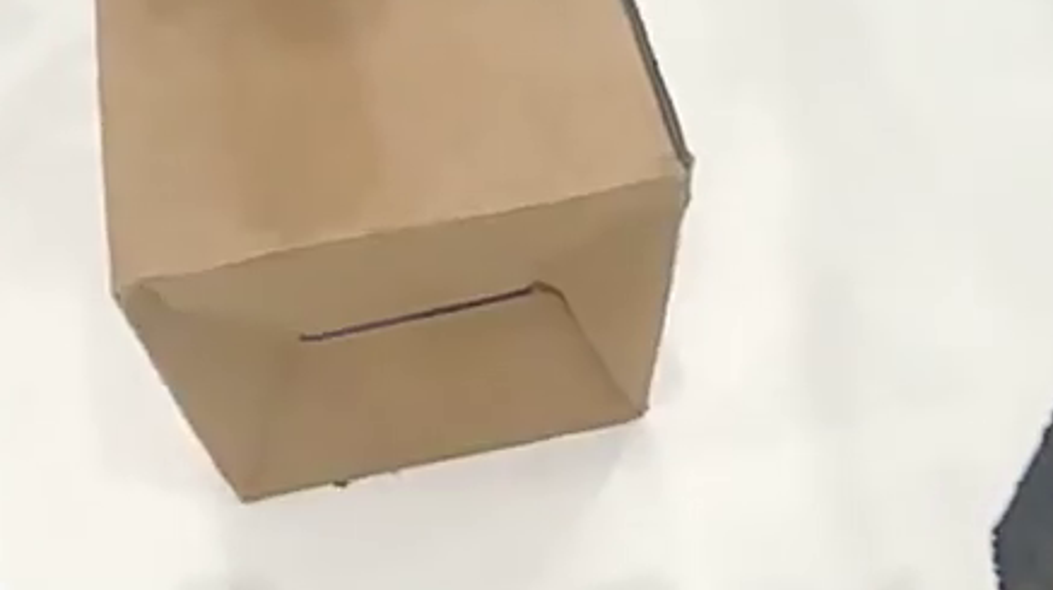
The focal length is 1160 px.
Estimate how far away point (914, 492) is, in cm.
21.8
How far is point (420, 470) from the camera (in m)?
0.224
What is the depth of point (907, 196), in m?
0.254
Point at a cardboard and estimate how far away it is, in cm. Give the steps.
Position in the image: (393, 160)
Edge pixels: (109, 249), (652, 58)
Apparent size = √((652 - 109)² + (249 - 58)²) = 576 px
Actual size ≈ 8.3 cm
Distance from the camera = focal length × actual size / apparent size = 1160 × 8.3 / 576 = 16.7 cm
